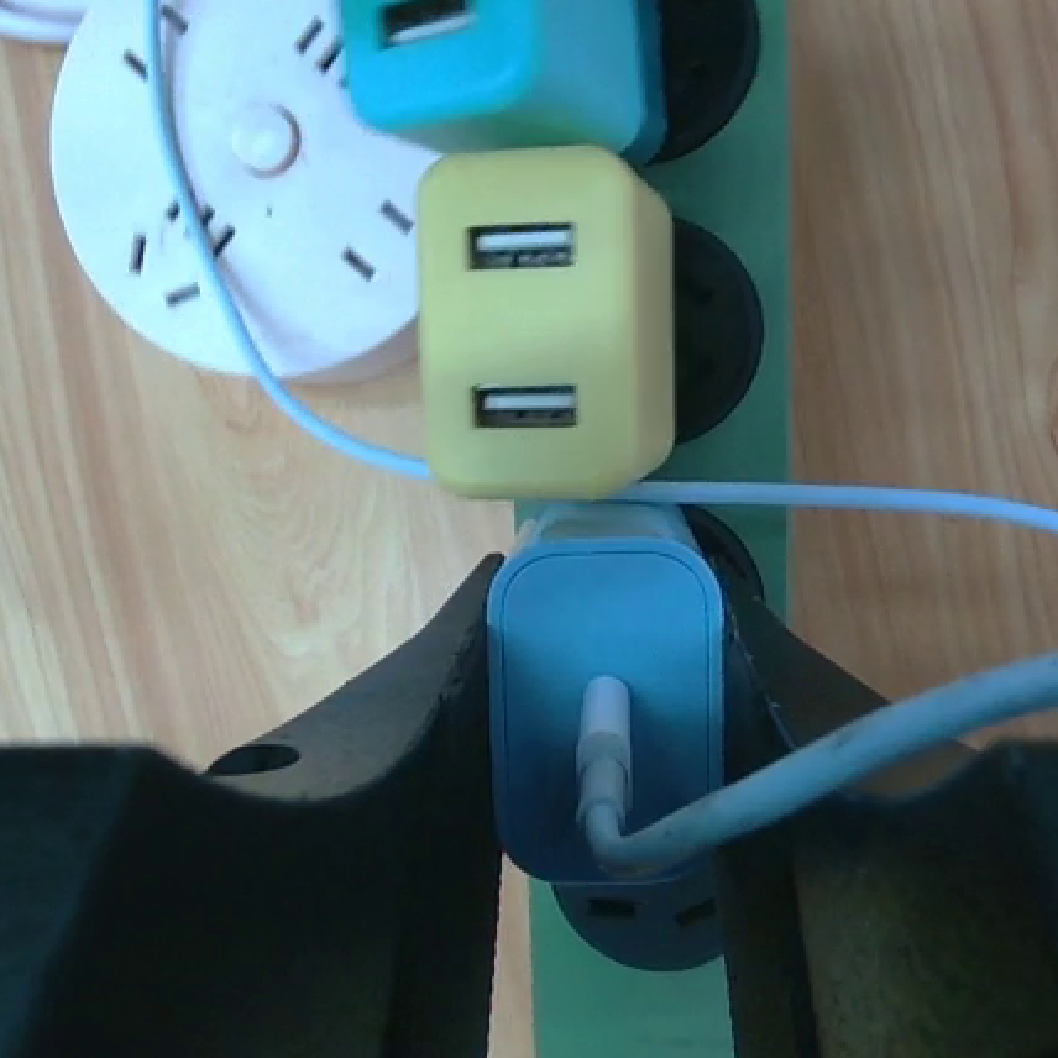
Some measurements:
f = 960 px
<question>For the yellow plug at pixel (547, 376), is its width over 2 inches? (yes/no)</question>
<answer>No.</answer>
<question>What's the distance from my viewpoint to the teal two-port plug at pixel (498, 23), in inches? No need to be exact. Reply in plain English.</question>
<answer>Roughly 4 inches.</answer>
